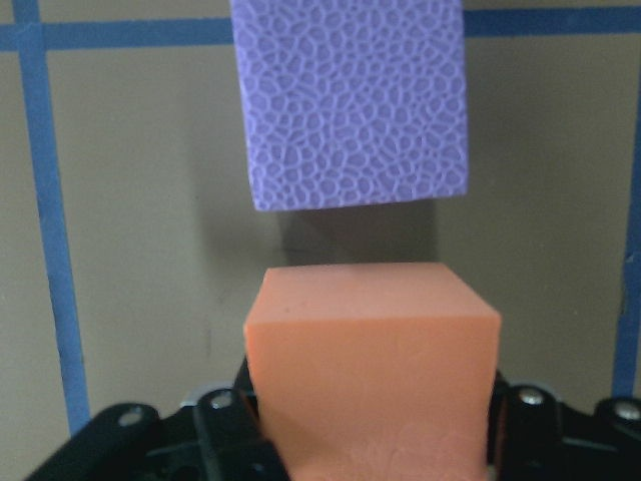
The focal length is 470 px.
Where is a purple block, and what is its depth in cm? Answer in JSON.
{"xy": [349, 101], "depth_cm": 12.1}
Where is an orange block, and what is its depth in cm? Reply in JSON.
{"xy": [371, 361], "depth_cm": 11.8}
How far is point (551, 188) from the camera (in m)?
0.190
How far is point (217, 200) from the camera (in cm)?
18.9
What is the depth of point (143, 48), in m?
0.177
